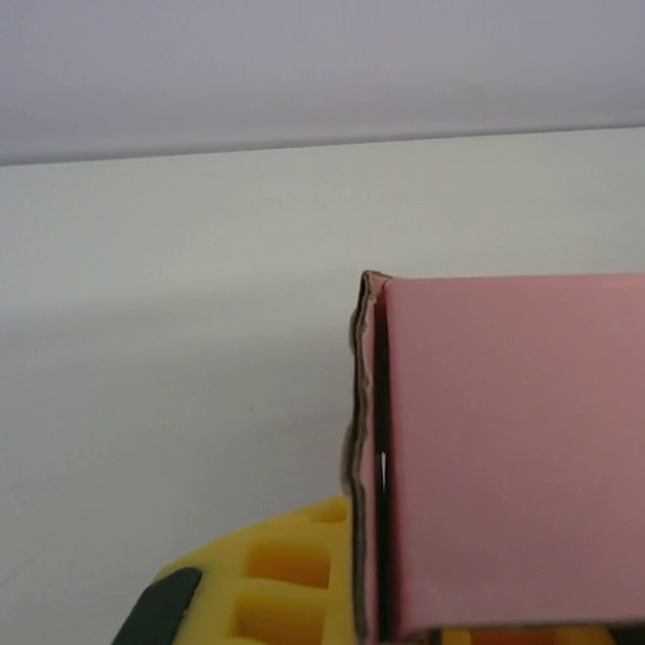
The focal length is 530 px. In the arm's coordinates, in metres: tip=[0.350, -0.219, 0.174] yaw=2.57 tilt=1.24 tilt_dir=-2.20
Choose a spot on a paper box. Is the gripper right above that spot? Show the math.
Paper box: at (581, 449)
Where the gripper would land: (406, 517)
Gap right in the image ~ 0.015 m
Gap up in the image ~ -0.007 m, ignoring height (the point only appears above the landing spot because of the viewpoint)
Image right, in the arm's axes = (cos(yaw), sin(yaw)) = (cos(2.57), sin(2.57)) = (-0.841, 0.541)
Image up, in the arm's axes = (-sin(yaw), cos(yaw)) = (-0.541, -0.841)
Move = gap right * image right + gap up * image up = 0.015 * (-0.841, 0.541) + (-0.007) * (-0.541, -0.841) = (-0.009, 0.014) m
Goal = tip + move = (0.350, -0.219) + (-0.009, 0.014) = (0.341, -0.205) m
Length of the move = sqrt((-0.009)**2 + 0.014**2) = 0.017 m
Lined up (within 0.02 m)? 0.017 < 0.02, so yes
